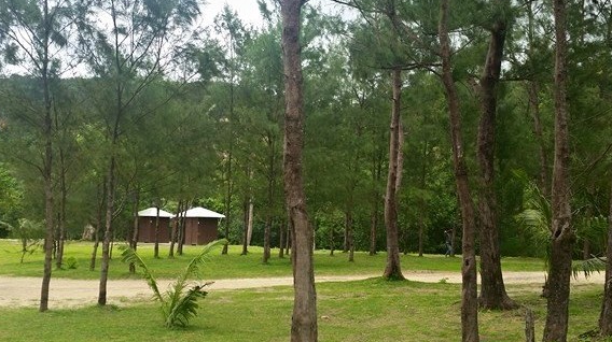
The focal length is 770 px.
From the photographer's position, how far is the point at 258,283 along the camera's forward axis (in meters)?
23.0

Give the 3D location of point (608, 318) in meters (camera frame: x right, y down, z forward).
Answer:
(4.24, 2.07, 10.99)

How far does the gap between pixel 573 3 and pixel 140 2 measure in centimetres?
818

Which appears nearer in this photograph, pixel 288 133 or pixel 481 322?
pixel 288 133

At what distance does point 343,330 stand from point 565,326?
417cm

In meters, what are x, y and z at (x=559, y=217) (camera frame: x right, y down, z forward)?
(2.92, 0.54, 8.97)

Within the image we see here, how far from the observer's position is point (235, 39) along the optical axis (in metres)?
30.9

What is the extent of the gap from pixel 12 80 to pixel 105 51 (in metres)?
1.85

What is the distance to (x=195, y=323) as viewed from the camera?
1337 centimetres

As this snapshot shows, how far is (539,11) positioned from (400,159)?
10.1 meters

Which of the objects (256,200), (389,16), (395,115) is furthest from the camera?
(256,200)

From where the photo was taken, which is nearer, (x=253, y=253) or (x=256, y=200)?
(x=256, y=200)

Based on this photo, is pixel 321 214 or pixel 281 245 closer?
pixel 281 245

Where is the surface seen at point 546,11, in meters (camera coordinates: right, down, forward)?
(4.39, -2.92, 14.02)

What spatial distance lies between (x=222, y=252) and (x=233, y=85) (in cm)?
981

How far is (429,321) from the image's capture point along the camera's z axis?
13721 millimetres

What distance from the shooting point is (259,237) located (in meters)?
49.7

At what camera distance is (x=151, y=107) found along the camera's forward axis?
54.1 ft

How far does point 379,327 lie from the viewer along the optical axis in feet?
42.6

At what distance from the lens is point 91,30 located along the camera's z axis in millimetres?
15208

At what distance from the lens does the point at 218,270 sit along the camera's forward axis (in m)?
28.1

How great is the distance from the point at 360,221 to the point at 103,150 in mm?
29191

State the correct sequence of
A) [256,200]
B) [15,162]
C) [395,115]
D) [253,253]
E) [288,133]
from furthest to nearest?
[253,253], [256,200], [395,115], [15,162], [288,133]
